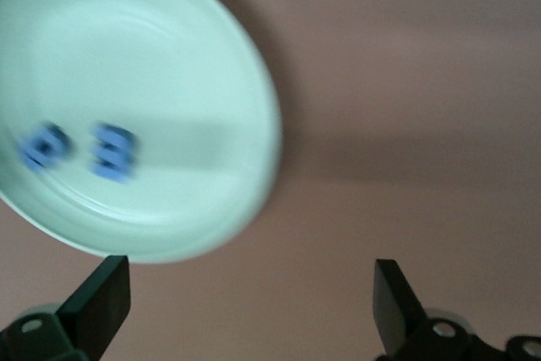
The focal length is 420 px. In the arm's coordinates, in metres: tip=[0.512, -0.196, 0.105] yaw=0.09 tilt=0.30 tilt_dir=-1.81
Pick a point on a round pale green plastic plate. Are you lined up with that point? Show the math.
Round pale green plastic plate: pixel (109, 99)
Where the gripper would land: (279, 157)
Offset right in the image ≈ -0.105 m
Offset up in the image ≈ 0.040 m
Image right, in the arm's axes = (cos(yaw), sin(yaw)) = (cos(0.09), sin(0.09)) = (0.996, 0.090)
Image up, in the arm's axes = (-sin(yaw), cos(yaw)) = (-0.090, 0.996)
Move = offset right * image right + offset up * image up = -0.105 * (0.996, 0.090) + 0.040 * (-0.090, 0.996) = (-0.108, 0.030) m
Target = tip + move = (0.512, -0.196) + (-0.108, 0.030) = (0.404, -0.166) m
Length of the move = sqrt((-0.108)^2 + 0.030^2) = 0.112 m
Lined up (within 0.02 m)? 0.112 >= 0.02, so no
